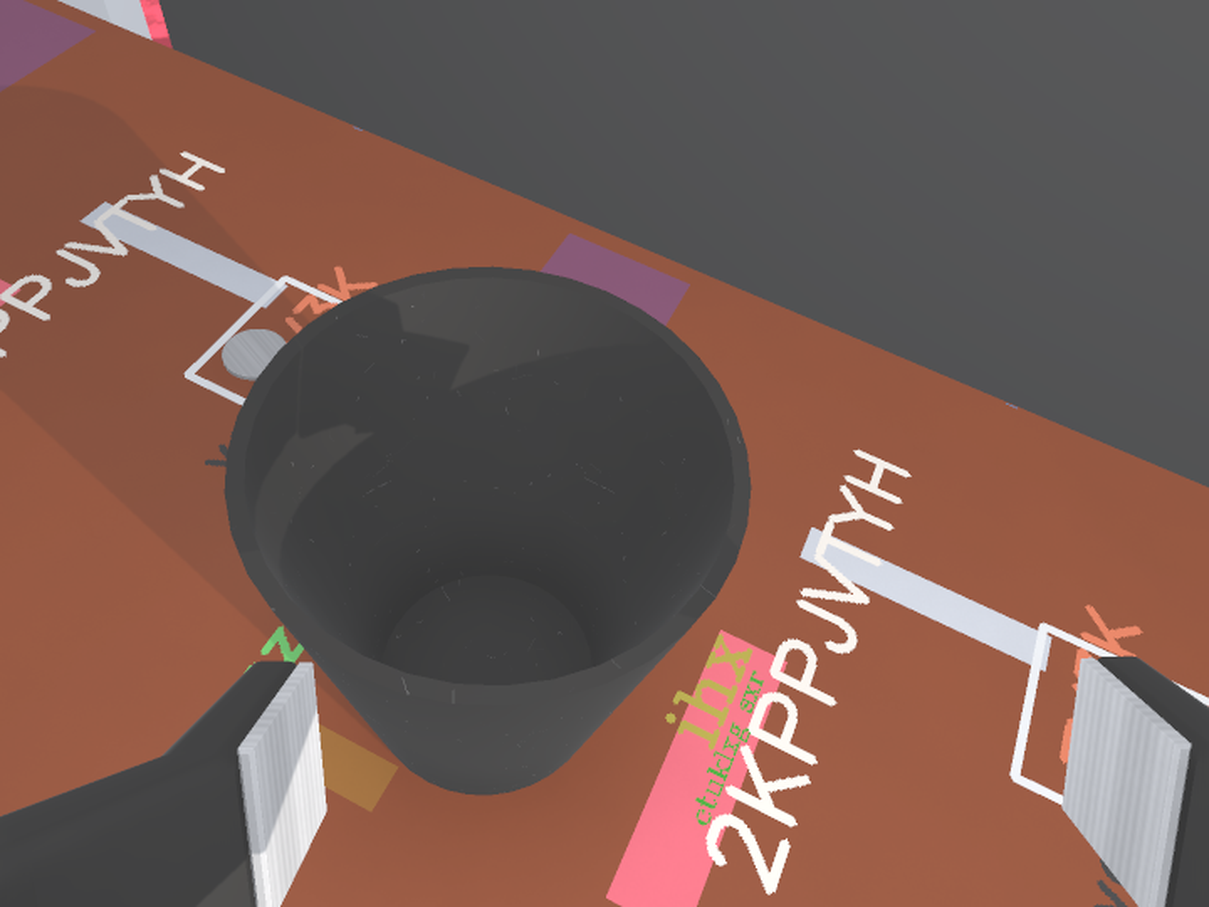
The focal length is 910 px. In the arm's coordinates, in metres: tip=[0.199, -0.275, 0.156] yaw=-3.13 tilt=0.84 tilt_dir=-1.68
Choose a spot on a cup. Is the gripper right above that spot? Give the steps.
Cup: pixel (487, 511)
Spot straight below the gripper: (586, 895)
Gap right in the image ≈ -0.030 m
Gap up in the image ≈ 0.085 m
Image right, in the arm's axes = (cos(yaw), sin(yaw)) = (cos(-3.13), sin(-3.13)) = (-1.000, -0.012)
Image up, in the arm's axes = (-sin(yaw), cos(yaw)) = (0.012, -1.000)
Move = gap right × image right + gap up × image up = -0.030 × (-1.000, -0.012) + 0.085 × (0.012, -1.000) = (0.031, -0.085) m
Target = tip + move = (0.199, -0.275) + (0.031, -0.085) = (0.230, -0.360) m
Distance to move = √(0.031² + (-0.085)²) = 0.090 m
Lined up (within 0.02 m)? 0.090 ≥ 0.02, so no
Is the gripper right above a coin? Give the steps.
Coin: pixel (251, 351)
Spot straight below the gripper: (586, 895)
Gap right in the image ≈ -0.110 m
Gap up in the image ≈ 0.157 m
Image right, in the arm's axes = (cos(yaw), sin(yaw)) = (cos(-3.13), sin(-3.13)) = (-1.000, -0.012)
Image up, in the arm's axes = (-sin(yaw), cos(yaw)) = (0.012, -1.000)
Move = gap right × image right + gap up × image up = -0.110 × (-1.000, -0.012) + 0.157 × (0.012, -1.000) = (0.112, -0.156) m
Target = tip + move = (0.199, -0.275) + (0.112, -0.156) = (0.311, -0.431) m
Distance to move = √(0.112² + (-0.156)²) = 0.192 m
Lined up (within 0.02 m)? 0.192 ≥ 0.02, so no
